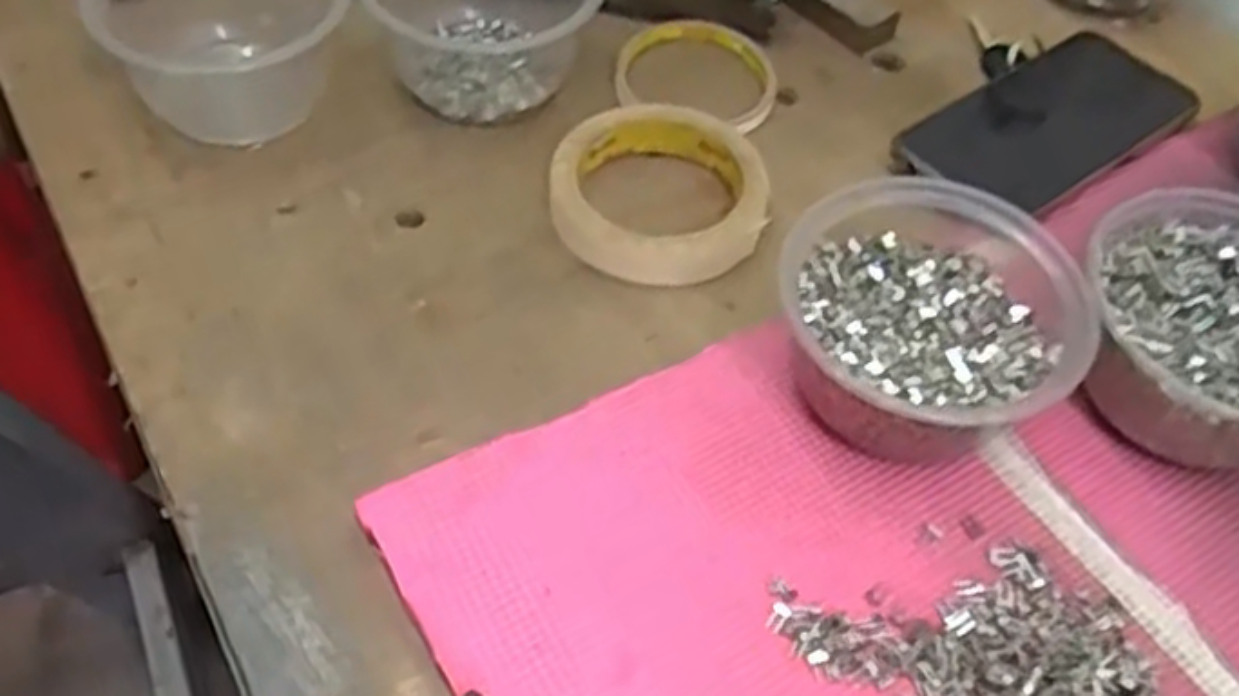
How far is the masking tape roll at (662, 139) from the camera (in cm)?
53.6
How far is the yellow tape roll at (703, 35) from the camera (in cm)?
61.5
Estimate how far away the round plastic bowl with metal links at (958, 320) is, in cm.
45.7
